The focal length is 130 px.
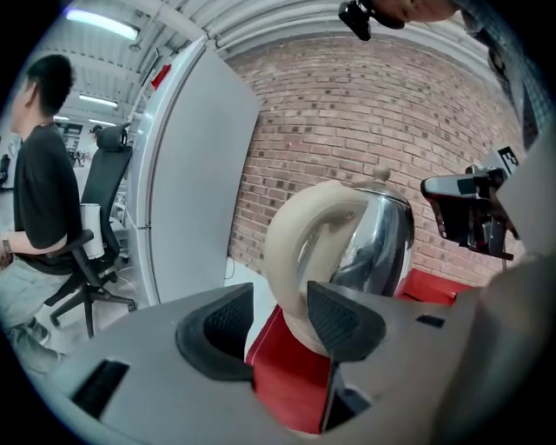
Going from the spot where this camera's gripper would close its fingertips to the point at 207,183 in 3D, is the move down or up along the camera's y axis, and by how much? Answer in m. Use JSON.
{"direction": "up", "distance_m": 0.236}

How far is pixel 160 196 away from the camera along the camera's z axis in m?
0.405

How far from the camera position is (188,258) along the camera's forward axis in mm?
605

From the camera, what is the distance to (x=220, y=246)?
2.627 ft

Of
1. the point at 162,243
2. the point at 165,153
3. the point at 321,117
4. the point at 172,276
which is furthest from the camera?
the point at 321,117

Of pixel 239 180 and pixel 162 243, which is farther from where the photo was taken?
pixel 239 180

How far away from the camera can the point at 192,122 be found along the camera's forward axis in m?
0.406

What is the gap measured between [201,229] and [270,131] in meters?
0.725

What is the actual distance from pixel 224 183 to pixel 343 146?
0.667 m

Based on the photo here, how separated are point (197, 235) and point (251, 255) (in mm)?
378

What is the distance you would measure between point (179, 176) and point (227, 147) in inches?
11.56

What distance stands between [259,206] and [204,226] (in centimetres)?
34.3

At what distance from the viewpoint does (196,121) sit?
1.372 ft

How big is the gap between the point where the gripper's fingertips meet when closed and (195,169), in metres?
0.620

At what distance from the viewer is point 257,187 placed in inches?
31.97

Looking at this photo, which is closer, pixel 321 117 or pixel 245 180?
pixel 321 117

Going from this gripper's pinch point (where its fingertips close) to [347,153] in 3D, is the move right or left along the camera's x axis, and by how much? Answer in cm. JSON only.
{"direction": "right", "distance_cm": 34.0}

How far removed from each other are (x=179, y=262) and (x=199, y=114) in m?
0.696

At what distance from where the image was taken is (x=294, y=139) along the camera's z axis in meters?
0.690

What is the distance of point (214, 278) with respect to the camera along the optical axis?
822mm

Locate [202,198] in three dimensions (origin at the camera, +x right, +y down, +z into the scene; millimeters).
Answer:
(-378, -111, 591)

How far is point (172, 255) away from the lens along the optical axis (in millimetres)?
514

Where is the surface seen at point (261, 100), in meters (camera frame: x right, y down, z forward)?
(-0.129, -0.885, 0.758)

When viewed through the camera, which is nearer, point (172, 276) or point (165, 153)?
point (165, 153)

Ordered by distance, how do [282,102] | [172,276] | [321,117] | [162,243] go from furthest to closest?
[282,102] → [321,117] → [172,276] → [162,243]

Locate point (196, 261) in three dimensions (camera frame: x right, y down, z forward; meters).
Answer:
(-0.470, 0.229, 0.658)

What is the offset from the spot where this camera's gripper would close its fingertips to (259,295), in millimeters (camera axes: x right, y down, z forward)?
(-145, 453, 711)
